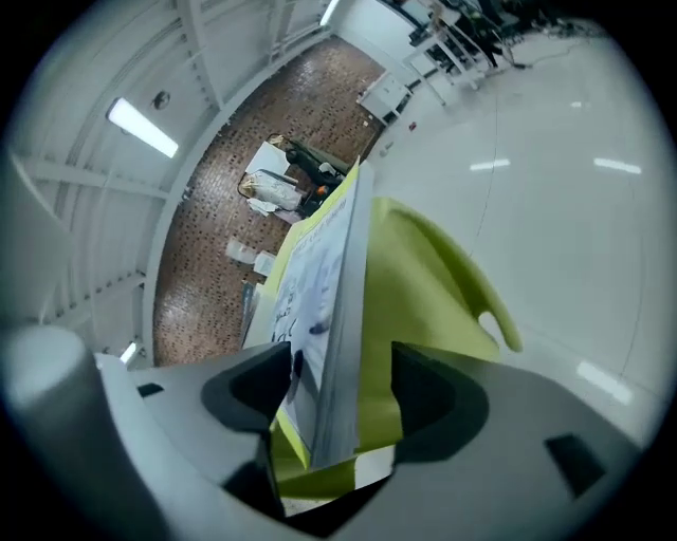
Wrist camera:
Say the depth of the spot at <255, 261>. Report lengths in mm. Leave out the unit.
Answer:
2289
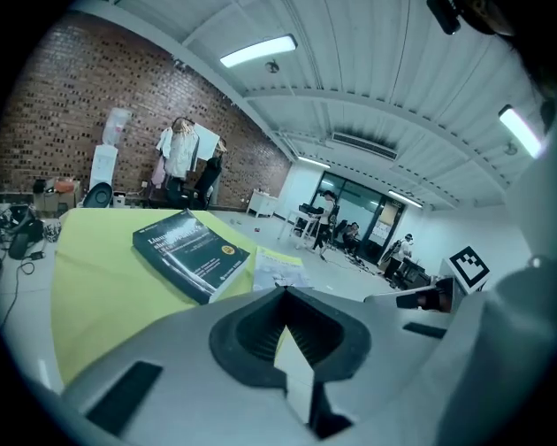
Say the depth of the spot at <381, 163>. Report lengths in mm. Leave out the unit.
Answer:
2465
